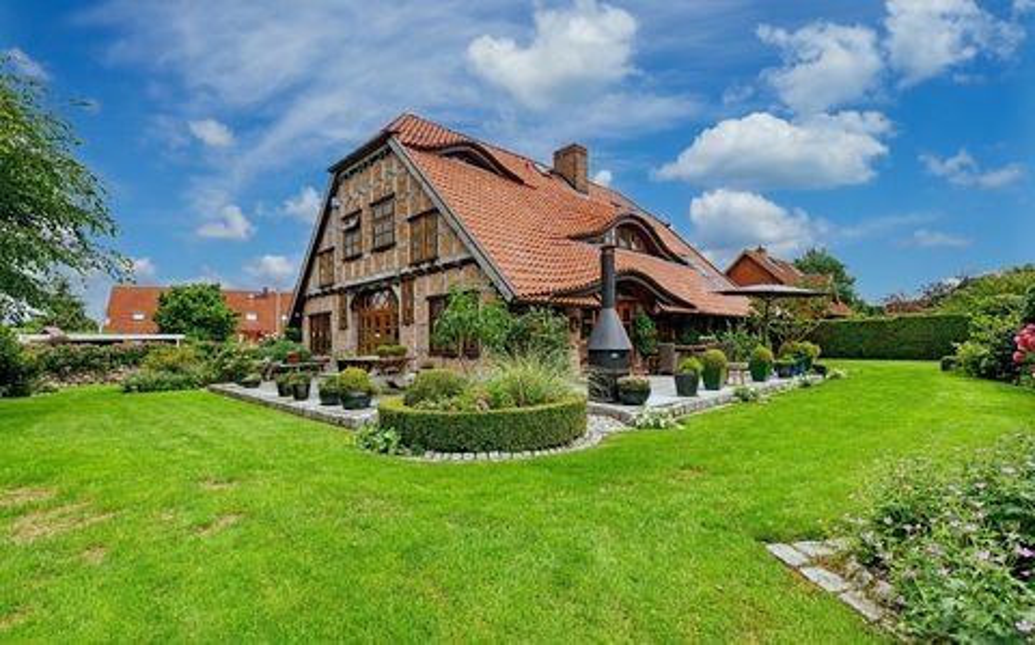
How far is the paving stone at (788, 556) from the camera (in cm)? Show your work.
Endpoints: (771, 543), (806, 566)
Real span ≈ 29.4 cm
Apparent span = √((806 − 771)² + (566 − 543)²) = 42 px
Focal length ≈ 590 px
Depth = focal length × real span ÷ apparent span = 590 × 29.4 ÷ 42 = 413.0 cm
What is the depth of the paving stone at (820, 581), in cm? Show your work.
Endpoints: (801, 567), (846, 589)
Real span ≈ 31.4 cm
Apparent span = √((846 − 801)² + (589 − 567)²) = 50 px
Depth = focal length × real span ÷ apparent span = 590 × 31.4 ÷ 50 = 370.5 cm
